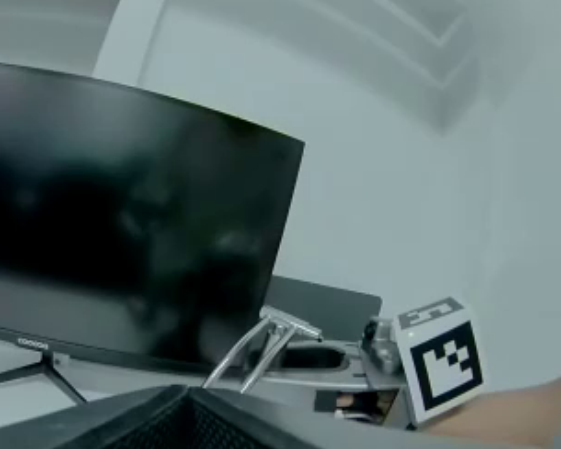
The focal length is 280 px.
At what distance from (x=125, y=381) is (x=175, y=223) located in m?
0.33

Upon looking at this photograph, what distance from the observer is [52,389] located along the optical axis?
28.3 cm

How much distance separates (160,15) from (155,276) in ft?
1.95

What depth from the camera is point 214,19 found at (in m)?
0.58

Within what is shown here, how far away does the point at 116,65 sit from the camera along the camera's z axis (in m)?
0.46

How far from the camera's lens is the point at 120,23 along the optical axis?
46.3cm

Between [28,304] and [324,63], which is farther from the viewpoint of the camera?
[324,63]

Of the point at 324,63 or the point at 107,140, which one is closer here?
the point at 107,140

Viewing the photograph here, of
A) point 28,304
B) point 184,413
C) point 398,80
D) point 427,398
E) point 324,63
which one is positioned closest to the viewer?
point 184,413

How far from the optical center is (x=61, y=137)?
25.5 cm

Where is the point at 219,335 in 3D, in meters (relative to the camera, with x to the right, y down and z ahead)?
(-0.081, 0.161, 0.374)

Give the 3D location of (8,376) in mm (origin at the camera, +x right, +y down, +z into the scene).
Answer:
(-389, 227, 241)

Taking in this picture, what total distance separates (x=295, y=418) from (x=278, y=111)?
2.140 feet

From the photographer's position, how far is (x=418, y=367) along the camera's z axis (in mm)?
193

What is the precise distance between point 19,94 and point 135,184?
19.0 cm

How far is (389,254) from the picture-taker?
798 millimetres

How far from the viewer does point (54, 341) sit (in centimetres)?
26.1
